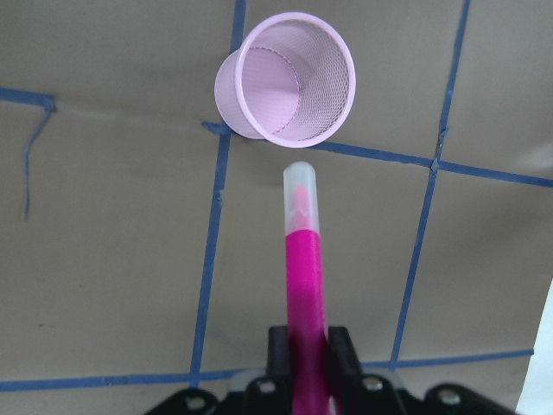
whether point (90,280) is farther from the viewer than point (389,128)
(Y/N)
N
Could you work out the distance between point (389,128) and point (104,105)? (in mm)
The distance is about 275 mm.
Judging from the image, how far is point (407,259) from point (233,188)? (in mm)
I get 224 mm.
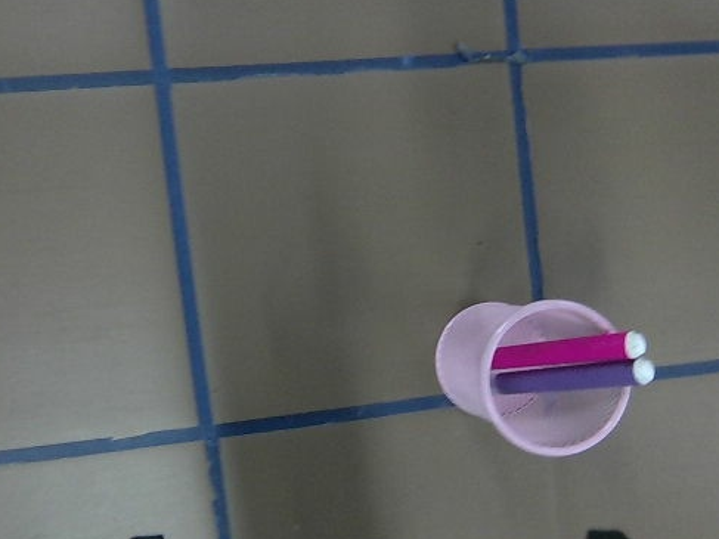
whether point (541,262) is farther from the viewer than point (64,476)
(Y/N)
Y
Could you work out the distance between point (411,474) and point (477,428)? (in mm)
The distance is about 58 mm.
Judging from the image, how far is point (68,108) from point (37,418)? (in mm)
I get 204 mm.
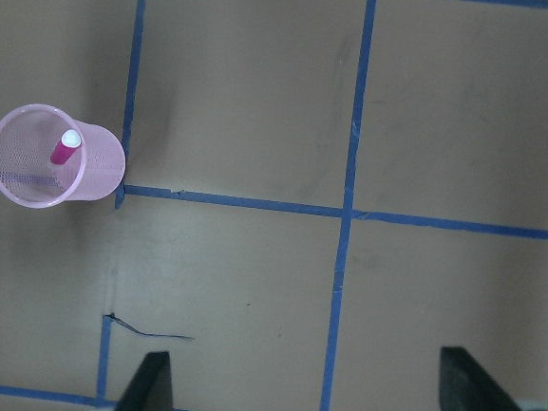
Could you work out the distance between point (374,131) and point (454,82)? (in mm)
The distance is about 97 mm.
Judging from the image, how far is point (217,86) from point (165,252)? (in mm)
I get 189 mm.
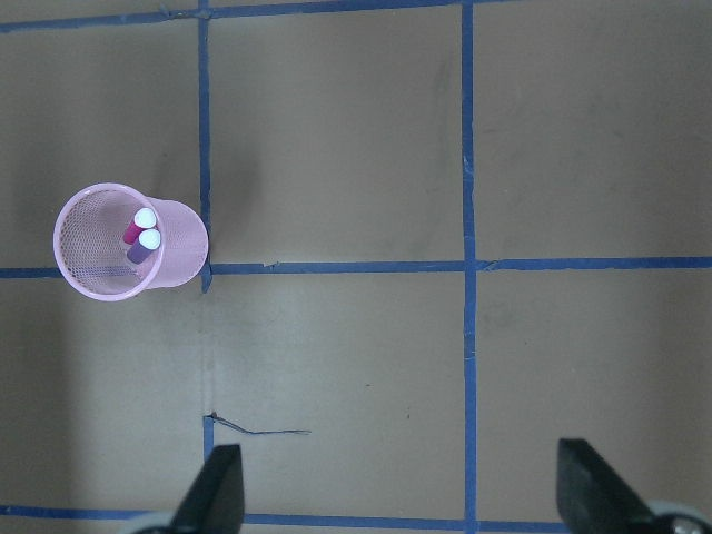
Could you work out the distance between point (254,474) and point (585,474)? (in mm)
The distance is about 426 mm.
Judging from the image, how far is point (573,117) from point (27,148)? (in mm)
I get 517 mm.
